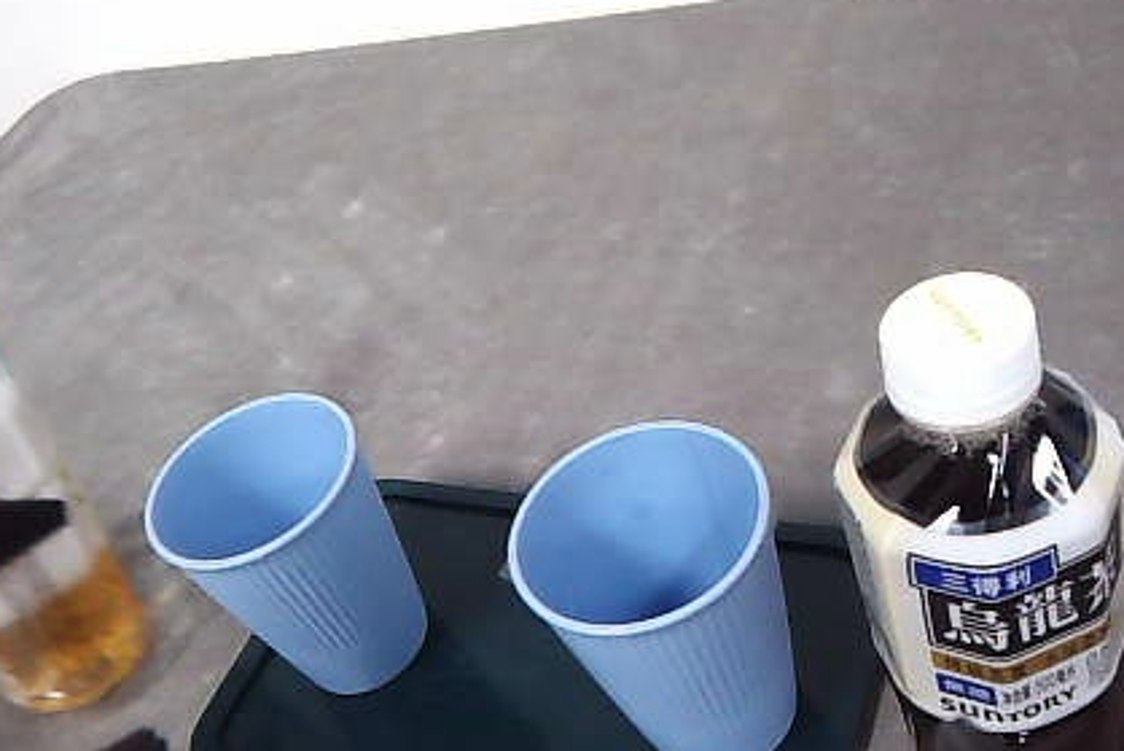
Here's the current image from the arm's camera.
(1) how long the cups is? [centimeters] Leave out the unit.
Solution: 12.0
(2) How far back from the lens is the tray? [centimeters] Leave out the unit.
Solution: 45.7
(3) How wide is the cups, so I know how far to open the claw? [centimeters] Leave out the unit.
Solution: 7.3
(4) Distance of the tea bottle from the lens? [centimeters] Leave out the unit.
Solution: 51.1
(5) Estimate how far the cups located at [291, 537] lies from the tea bottle located at [71, 633] in the physical scene. [centimeters] Leave out the unit.
Solution: 15.5
(6) Give me the depth of the cups. [centimeters] Leave out the unit.
Solution: 41.4
